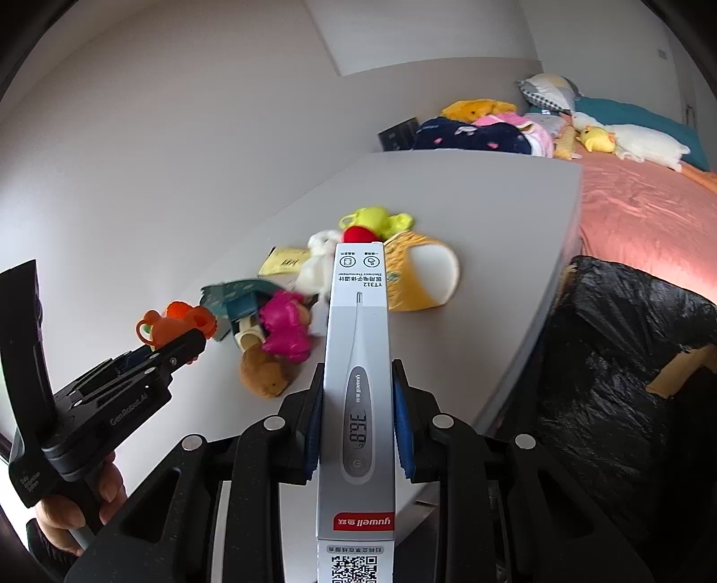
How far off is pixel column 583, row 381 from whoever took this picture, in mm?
320 mm
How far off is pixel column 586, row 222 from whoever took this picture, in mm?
570 mm
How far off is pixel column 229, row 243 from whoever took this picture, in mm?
482 mm
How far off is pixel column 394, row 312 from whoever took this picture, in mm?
225 mm
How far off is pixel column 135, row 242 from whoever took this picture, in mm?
354 mm
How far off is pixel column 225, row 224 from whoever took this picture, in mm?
465 mm
